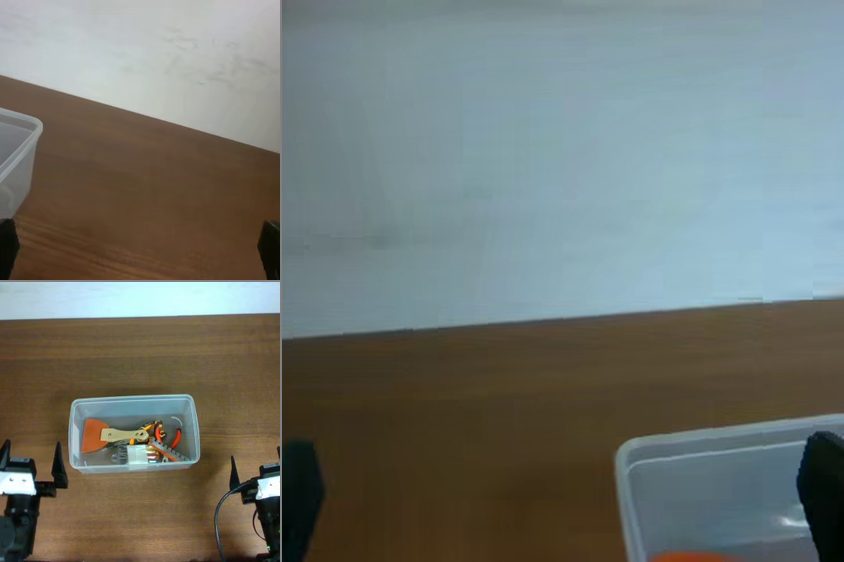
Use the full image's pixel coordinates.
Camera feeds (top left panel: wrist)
How far is the container located at (5, 124) from the end effector fingertips?
a) 16.7 cm
b) 24.4 cm
b
